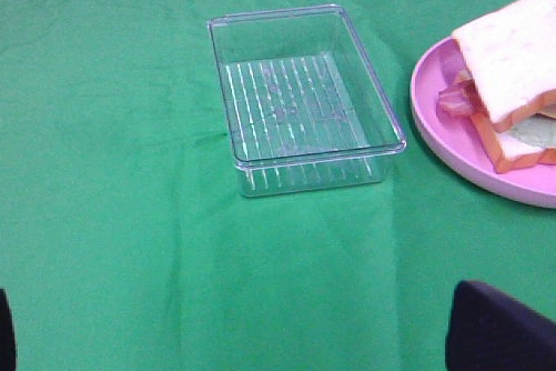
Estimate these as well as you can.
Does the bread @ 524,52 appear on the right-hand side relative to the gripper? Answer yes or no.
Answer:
yes
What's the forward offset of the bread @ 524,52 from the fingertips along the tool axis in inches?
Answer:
14.0 inches ahead.
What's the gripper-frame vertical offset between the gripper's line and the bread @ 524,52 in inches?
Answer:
Should be 0.3 inches up.
